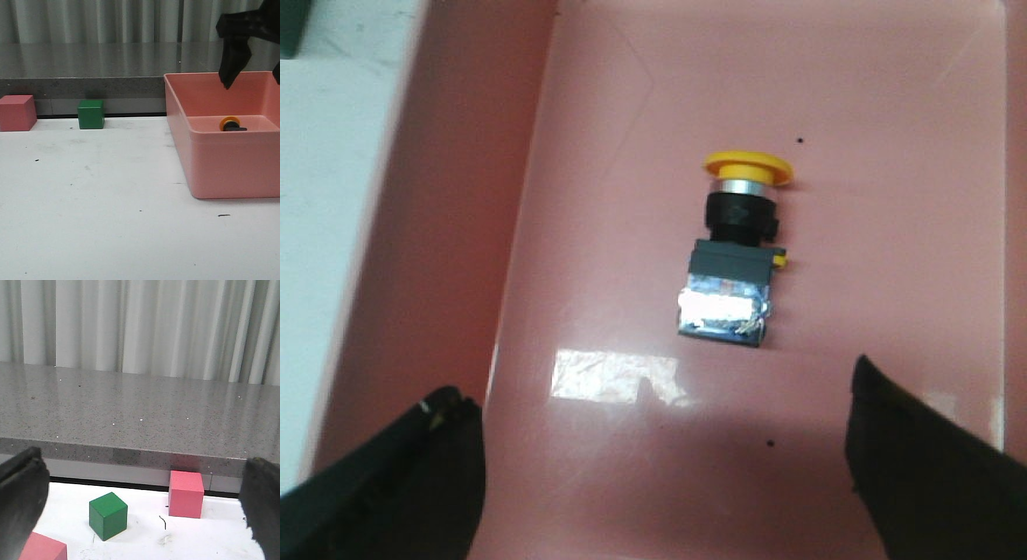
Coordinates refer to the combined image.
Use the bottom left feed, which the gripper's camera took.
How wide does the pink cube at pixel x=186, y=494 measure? Roughly 6.2 centimetres
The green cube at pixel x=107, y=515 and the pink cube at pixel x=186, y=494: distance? Roughly 14.6 centimetres
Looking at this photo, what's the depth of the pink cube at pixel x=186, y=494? Roughly 51.8 centimetres
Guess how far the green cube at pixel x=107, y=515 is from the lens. Roughly 46.2 centimetres
